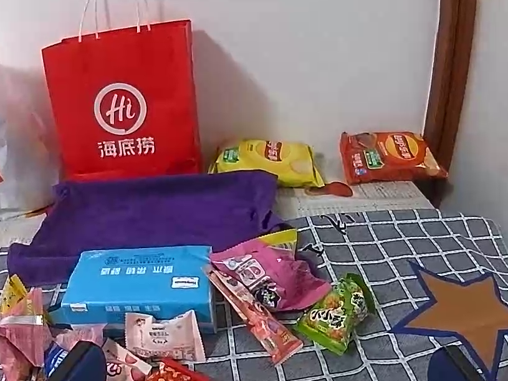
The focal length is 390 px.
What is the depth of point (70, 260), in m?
0.425
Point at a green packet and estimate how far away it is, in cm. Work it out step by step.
Pixel: (337, 315)
Edge pixels: (314, 344), (362, 278)
Apparent span = √((362 - 314)² + (344 - 278)²) = 82 px
Physical span ≈ 8.0 cm
Distance from the camera = focal length · physical span / apparent span = 390 · 8.0 / 82 = 38.0 cm
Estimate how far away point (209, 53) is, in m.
0.599
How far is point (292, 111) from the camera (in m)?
0.683
